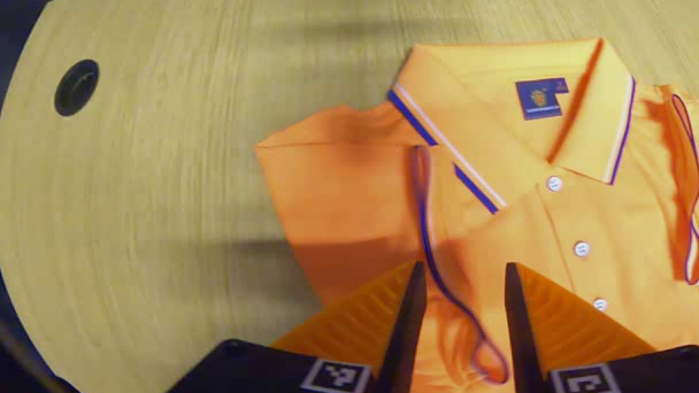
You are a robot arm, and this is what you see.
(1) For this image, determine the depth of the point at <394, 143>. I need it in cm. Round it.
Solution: It's about 21 cm away.
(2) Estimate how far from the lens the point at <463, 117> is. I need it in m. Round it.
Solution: The depth is 0.20 m.
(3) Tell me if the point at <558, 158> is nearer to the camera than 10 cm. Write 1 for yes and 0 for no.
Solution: 0
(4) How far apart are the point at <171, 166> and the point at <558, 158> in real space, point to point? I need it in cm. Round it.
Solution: Best guess: 25 cm.
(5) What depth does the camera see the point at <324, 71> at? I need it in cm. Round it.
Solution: 23 cm or so.
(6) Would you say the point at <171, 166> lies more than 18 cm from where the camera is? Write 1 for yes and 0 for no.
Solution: 1
